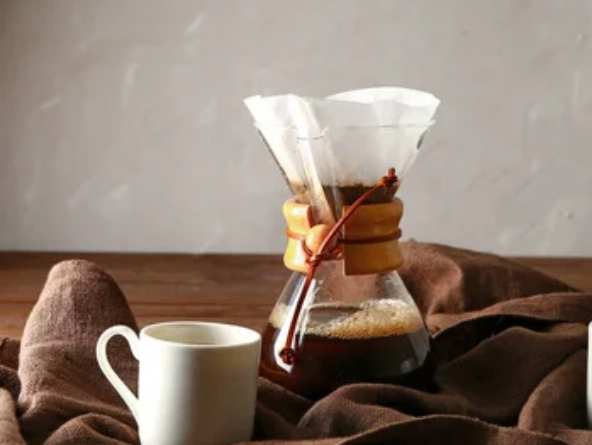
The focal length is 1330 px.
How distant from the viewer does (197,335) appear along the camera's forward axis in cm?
99

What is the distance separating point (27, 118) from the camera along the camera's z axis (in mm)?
2009

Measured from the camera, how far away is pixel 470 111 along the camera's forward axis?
6.56 feet

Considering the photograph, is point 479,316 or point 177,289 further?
point 177,289

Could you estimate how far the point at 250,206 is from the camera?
2.03 m

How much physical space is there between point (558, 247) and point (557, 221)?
4cm

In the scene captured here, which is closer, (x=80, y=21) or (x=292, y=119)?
(x=292, y=119)

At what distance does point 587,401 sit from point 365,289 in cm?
19

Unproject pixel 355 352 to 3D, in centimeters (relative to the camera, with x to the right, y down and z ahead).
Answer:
(5, 10, 102)

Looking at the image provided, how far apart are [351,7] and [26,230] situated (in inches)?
23.5

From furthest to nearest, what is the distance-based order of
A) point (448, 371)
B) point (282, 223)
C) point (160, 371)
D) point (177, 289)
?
point (282, 223) → point (177, 289) → point (448, 371) → point (160, 371)

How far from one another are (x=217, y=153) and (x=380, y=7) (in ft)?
1.08

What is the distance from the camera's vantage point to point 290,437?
96 centimetres

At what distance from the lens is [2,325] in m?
1.46

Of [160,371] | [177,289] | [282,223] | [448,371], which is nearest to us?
[160,371]

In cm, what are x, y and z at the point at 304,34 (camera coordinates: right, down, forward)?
(1, -28, 199)

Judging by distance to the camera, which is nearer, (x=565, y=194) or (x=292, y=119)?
(x=292, y=119)

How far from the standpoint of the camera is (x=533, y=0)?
77.7 inches

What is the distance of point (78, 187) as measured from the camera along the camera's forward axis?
2.04 metres

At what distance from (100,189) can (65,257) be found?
0.13 m

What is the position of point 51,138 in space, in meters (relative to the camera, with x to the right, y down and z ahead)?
(-0.37, -0.13, 2.02)

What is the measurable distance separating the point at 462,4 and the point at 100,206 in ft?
2.05

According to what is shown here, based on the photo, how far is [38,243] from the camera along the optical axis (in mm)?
2043
